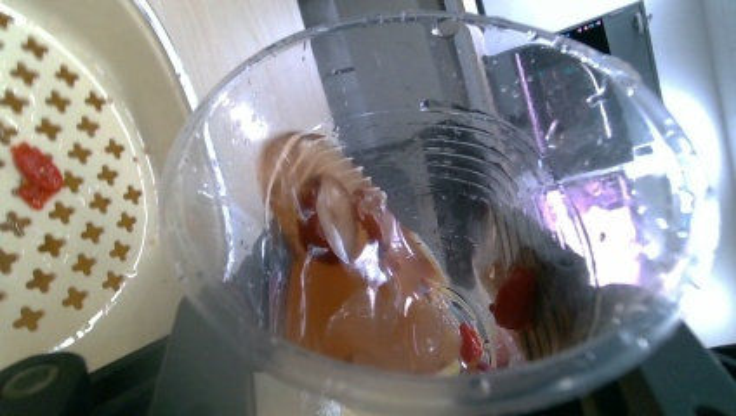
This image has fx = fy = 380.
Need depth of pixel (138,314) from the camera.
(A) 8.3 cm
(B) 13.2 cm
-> (B) 13.2 cm
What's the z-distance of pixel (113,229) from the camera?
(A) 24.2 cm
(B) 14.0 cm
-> (B) 14.0 cm
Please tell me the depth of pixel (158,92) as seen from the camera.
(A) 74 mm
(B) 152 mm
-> (B) 152 mm
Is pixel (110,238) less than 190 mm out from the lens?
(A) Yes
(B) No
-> (A) Yes
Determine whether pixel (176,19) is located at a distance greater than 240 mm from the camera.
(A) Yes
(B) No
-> (A) Yes
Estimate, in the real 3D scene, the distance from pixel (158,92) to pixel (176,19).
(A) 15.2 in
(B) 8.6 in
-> (B) 8.6 in
